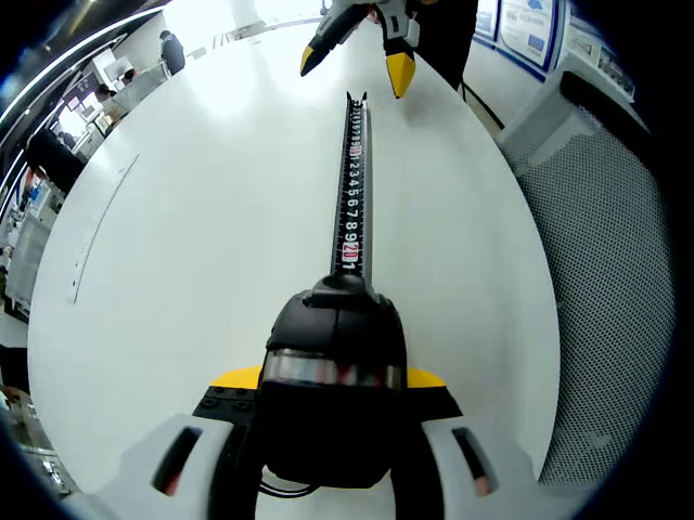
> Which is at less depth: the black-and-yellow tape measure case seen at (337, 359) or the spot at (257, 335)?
The black-and-yellow tape measure case seen at (337, 359), it seems.
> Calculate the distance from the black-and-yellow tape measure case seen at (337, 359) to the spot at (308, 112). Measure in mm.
Looks like 286 mm.
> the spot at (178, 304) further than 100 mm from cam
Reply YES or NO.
YES
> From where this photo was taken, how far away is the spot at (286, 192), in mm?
Close to 186 mm.
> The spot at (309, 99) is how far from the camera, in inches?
Close to 10.2 in.
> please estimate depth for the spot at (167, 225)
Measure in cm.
I'd say 18.6 cm.
